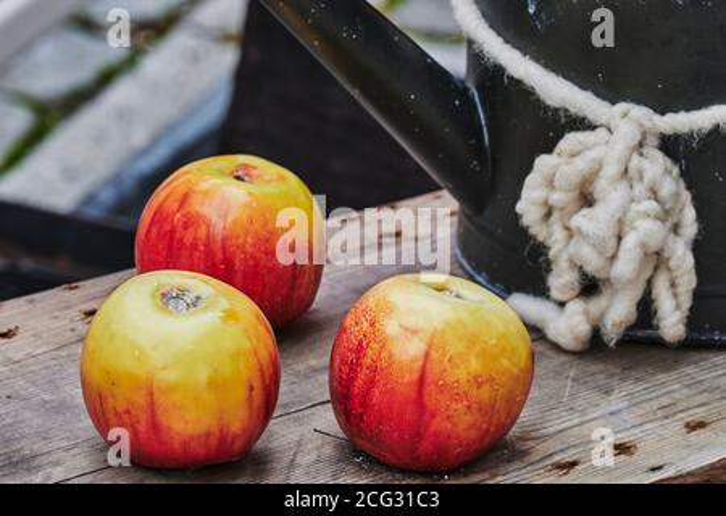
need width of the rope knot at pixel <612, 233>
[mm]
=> roughly 66mm
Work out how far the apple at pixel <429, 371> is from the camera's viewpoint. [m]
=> roughly 0.862m
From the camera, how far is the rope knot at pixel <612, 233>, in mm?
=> roughly 954mm
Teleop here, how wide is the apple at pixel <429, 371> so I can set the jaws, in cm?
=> roughly 7.1cm
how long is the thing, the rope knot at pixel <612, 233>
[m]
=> roughly 0.094m
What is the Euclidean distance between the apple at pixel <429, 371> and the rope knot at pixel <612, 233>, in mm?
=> roughly 129mm
